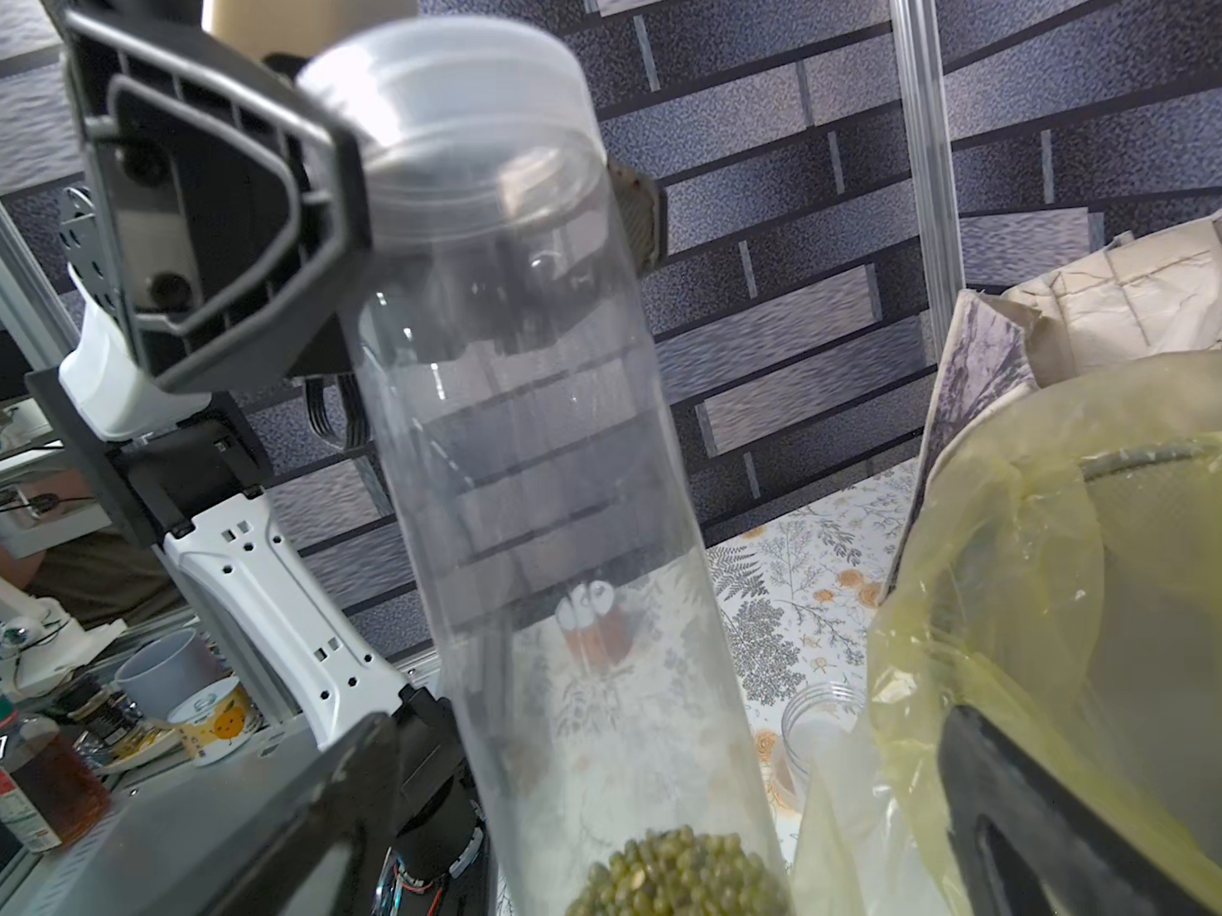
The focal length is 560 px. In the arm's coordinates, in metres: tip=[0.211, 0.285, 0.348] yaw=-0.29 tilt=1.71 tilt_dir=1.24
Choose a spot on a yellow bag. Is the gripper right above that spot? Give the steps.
Yellow bag: at (1176, 569)
Spot straight below the gripper: (704, 858)
Error right in the image ≈ 0.202 m
Error up in the image ≈ 0.139 m
Image right, in the arm's axes = (cos(yaw), sin(yaw)) = (cos(-0.29), sin(-0.29)) = (0.958, -0.286)
Image up, in the arm's axes = (-sin(yaw), cos(yaw)) = (0.286, 0.958)
Move = error right · image right + error up · image up = 0.202 · (0.958, -0.286) + 0.139 · (0.286, 0.958) = (0.233, 0.075) m
Target = tip + move = (0.211, 0.285) + (0.233, 0.075) = (0.444, 0.360) m
Distance to move = √(0.233² + 0.075²) = 0.245 m
Lined up (within 0.02 m)? 0.245 ≥ 0.02, so no
